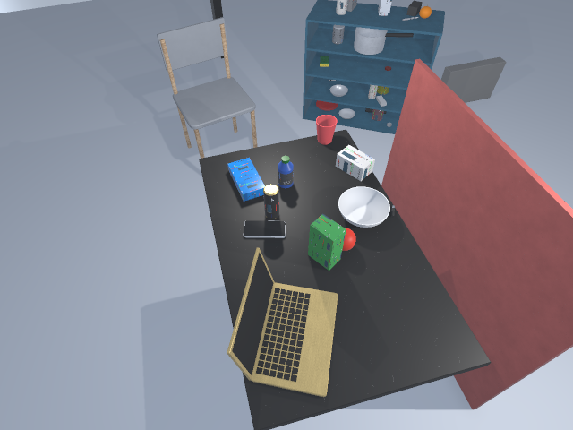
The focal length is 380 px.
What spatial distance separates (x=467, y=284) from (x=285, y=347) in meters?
0.863

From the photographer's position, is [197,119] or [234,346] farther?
[197,119]

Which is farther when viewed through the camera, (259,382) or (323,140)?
(323,140)

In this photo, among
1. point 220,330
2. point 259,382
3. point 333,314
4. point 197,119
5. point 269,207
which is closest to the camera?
point 259,382

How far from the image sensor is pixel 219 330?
1.941m

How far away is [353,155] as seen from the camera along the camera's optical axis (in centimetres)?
150.7

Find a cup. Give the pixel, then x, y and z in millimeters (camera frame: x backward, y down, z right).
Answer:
(323, 132), at (-1588, -341, 151)

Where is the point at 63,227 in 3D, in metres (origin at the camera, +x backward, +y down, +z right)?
(-2.366, 0.078, -1.425)

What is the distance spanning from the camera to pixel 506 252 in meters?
1.302

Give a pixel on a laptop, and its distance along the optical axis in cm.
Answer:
(284,333), 110.4 cm

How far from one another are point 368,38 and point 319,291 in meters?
1.898

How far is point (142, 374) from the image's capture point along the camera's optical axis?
179.9 cm

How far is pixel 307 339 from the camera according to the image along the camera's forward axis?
1.095 meters

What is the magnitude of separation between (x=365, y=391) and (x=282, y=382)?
220mm

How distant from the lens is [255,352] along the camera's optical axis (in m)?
1.048

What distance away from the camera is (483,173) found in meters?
1.321

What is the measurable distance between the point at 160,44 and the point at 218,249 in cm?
154.9

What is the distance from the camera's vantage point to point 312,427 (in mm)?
1665

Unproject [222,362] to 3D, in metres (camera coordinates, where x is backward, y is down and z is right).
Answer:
(-1.838, 0.714, -0.312)

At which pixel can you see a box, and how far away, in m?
[354, 162], 1.481 m
